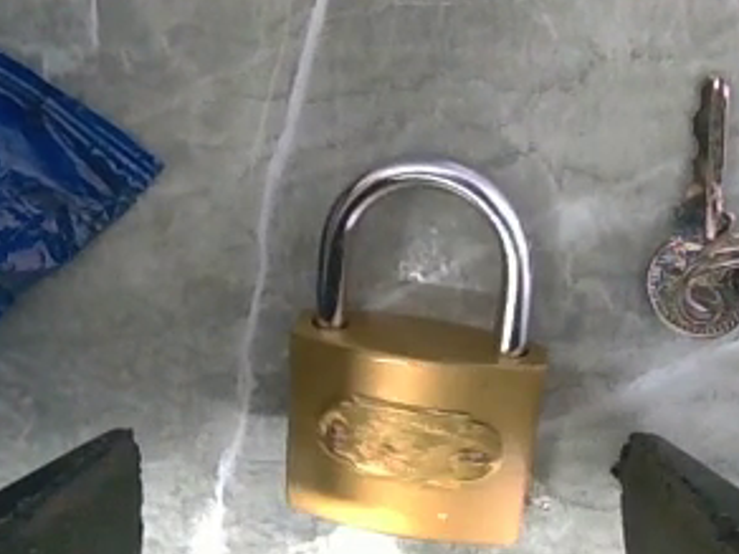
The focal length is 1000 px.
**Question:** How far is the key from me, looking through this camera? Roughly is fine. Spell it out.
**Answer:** One hundred thirty-one millimetres

